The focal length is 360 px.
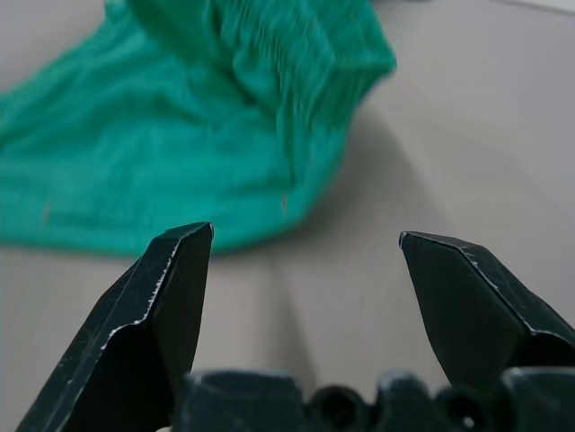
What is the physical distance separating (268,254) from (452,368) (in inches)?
3.54

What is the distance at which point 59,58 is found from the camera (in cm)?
29.0

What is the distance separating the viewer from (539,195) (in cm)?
14.9

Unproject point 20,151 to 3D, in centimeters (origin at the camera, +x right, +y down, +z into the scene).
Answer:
(-17.6, -4.2, 23.1)

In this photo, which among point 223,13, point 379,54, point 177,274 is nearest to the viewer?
point 177,274

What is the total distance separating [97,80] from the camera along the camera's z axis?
26.1cm

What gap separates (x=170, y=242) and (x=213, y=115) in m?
0.153

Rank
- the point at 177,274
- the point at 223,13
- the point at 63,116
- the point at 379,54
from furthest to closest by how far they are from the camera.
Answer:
1. the point at 63,116
2. the point at 223,13
3. the point at 379,54
4. the point at 177,274

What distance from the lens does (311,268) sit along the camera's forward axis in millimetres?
146

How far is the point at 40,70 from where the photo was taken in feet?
0.932

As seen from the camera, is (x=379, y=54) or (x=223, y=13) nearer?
(x=379, y=54)

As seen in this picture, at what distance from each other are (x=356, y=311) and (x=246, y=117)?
12.5cm

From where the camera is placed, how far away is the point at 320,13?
13.6cm

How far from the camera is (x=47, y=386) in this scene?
0.170ft

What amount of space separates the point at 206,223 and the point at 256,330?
0.196ft

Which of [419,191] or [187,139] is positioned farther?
[187,139]

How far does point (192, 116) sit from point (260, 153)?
0.063m

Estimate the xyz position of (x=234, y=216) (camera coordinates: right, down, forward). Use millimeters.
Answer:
(-24, 1, 171)

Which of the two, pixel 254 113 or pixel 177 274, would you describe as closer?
pixel 177 274

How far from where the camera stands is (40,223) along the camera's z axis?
0.190 m

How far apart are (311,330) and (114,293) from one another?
85mm

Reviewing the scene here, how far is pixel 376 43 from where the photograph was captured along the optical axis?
0.444 ft

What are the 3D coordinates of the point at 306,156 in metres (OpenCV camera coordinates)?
(0.010, -0.027, 0.162)
